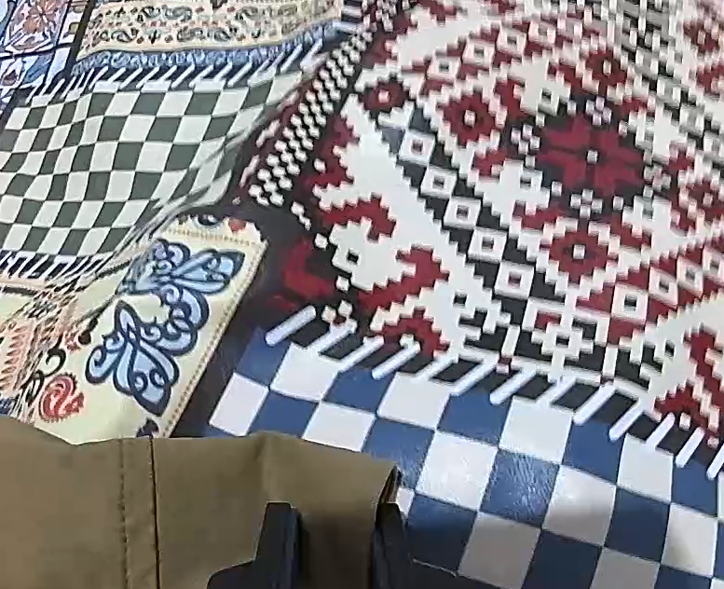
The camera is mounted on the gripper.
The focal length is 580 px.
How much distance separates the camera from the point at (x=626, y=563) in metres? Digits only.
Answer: 0.116
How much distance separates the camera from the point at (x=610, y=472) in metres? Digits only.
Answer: 0.128
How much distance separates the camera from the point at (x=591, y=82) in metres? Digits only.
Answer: 0.196
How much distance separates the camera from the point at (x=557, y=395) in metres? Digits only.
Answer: 0.140
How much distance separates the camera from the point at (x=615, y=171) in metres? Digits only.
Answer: 0.179
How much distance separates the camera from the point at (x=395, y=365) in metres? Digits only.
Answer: 0.149
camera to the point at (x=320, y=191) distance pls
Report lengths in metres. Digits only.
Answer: 0.178
